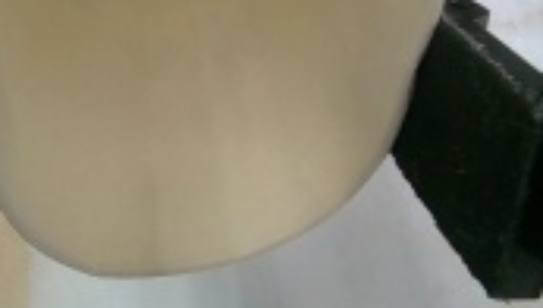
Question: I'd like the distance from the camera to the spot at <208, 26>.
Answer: Roughly 0.134 meters.

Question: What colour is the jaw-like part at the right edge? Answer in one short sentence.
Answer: It is black or a very dark green.

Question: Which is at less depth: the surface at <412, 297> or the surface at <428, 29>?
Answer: Pretty sure it's the surface at <428, 29>.

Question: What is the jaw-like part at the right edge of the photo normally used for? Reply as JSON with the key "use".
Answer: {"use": "gripping and holding objects"}

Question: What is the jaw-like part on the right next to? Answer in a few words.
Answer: a large, smooth beige rounded object

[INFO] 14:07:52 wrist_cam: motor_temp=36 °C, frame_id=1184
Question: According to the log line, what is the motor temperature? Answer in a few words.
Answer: 36 °C

